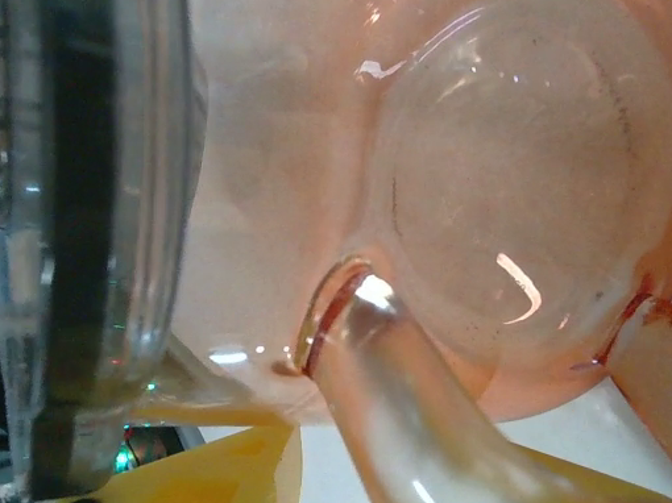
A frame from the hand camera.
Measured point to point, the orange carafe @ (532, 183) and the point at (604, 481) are 5.7 centimeters apart.
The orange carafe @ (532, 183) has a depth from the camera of 10.2 centimeters.
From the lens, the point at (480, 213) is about 11.3 centimeters away.
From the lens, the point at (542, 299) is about 10.2 centimeters away.
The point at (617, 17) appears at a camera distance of 8.8 centimeters.
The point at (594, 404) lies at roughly 9.5 centimeters from the camera.
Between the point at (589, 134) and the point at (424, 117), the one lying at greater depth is the point at (424, 117).
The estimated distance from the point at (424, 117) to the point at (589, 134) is 4.2 centimeters.
